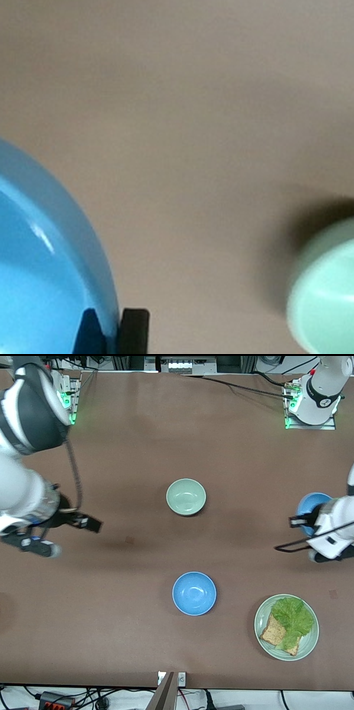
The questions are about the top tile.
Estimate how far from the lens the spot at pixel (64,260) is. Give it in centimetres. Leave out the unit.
19.1
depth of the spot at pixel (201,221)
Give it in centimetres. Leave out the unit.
44.9
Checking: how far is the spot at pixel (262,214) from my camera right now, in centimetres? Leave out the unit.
44.8
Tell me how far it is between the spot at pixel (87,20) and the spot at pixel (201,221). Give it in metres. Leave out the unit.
0.182
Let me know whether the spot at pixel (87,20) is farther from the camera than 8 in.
Yes.
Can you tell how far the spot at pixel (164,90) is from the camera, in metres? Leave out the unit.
0.387
